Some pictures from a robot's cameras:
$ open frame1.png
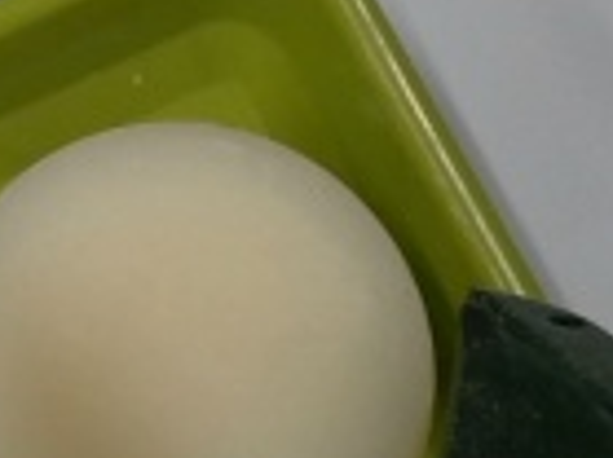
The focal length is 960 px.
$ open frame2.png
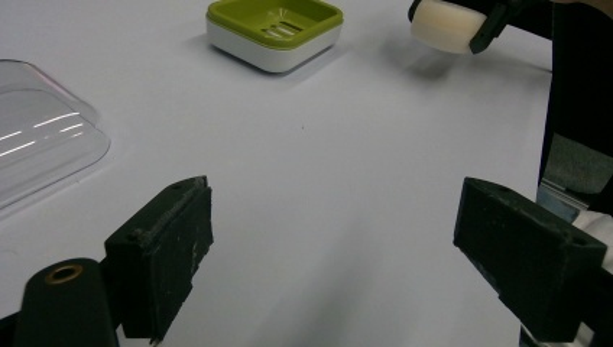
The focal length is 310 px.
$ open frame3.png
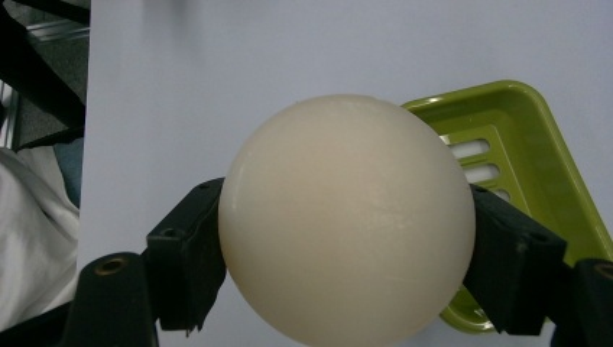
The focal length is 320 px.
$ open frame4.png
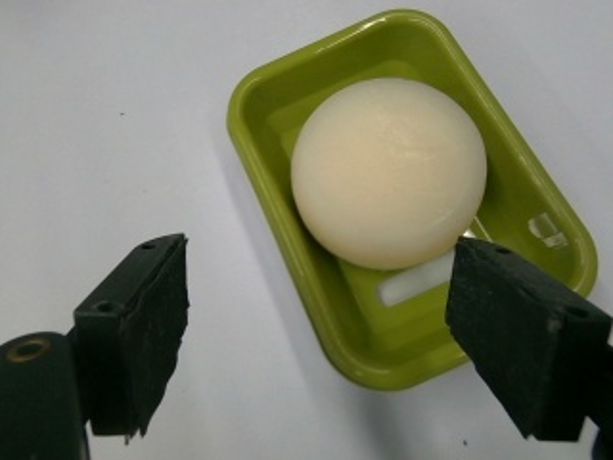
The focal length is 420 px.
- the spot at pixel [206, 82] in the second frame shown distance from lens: 27 cm
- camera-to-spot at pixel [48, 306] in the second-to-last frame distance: 28 cm
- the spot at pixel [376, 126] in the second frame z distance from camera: 27 cm
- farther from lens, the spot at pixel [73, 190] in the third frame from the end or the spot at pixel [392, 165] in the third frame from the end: The spot at pixel [392, 165] in the third frame from the end
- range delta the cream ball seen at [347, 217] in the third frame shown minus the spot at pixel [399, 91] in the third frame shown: -16 cm
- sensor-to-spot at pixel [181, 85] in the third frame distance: 26 cm
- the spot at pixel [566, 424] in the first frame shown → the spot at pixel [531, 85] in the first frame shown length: 11 cm
